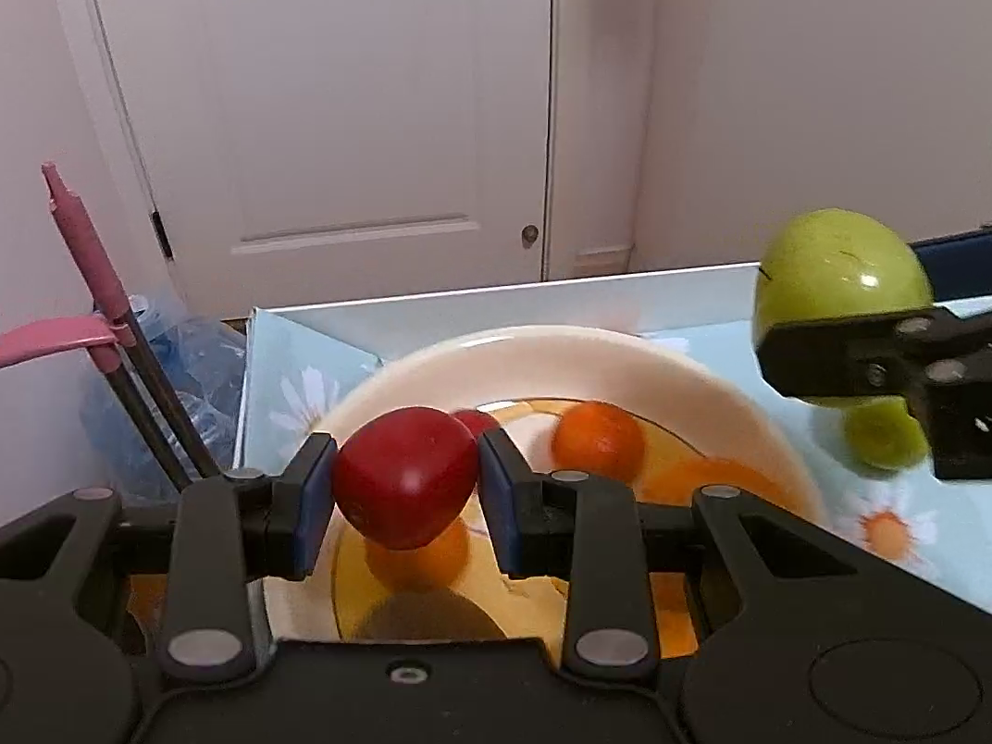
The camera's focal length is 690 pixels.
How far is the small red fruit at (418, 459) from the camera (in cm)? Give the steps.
Real size ≈ 3.0 cm
Endpoints: (355, 528), (456, 419)
Apparent size = √((456 − 355)² + (528 − 419)²) = 149 px
Depth = focal length × real size / apparent size = 690 × 3.0 / 149 = 13.9 cm
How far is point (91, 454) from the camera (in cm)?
103.3
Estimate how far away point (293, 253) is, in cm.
137.7
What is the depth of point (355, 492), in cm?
13.2
